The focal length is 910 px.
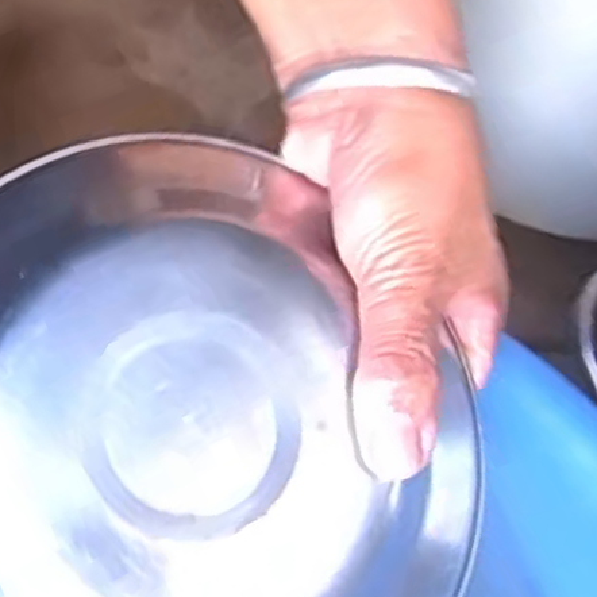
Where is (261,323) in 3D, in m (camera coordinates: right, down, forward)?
(-0.011, 0.007, 0.271)

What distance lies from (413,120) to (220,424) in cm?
10.5

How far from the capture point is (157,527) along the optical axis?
249 millimetres

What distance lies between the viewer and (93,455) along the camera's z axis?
0.247 meters

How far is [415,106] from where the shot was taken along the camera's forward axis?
27.4 cm

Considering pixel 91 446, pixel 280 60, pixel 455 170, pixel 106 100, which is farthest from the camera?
pixel 106 100

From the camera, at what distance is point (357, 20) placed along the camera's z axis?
286 mm

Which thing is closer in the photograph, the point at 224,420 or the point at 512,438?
the point at 224,420

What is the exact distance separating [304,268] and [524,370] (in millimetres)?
105

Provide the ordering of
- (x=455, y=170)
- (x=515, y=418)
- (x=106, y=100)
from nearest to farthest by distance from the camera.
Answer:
1. (x=455, y=170)
2. (x=515, y=418)
3. (x=106, y=100)

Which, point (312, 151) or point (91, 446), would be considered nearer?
point (91, 446)

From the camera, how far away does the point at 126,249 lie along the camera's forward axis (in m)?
0.262

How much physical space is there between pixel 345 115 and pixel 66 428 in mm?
128

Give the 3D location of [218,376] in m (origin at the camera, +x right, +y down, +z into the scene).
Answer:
(-0.023, 0.022, 0.260)

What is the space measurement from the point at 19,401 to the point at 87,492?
3.1cm

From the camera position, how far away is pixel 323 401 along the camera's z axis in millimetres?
268

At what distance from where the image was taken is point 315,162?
0.300 metres

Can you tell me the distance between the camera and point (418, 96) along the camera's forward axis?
0.275m

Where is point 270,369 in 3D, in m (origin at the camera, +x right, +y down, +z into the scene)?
(-0.008, 0.020, 0.266)

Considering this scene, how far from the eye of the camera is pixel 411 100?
0.901 ft

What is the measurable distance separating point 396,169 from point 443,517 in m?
0.111

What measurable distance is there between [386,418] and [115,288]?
0.276 feet

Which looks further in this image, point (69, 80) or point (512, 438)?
point (69, 80)
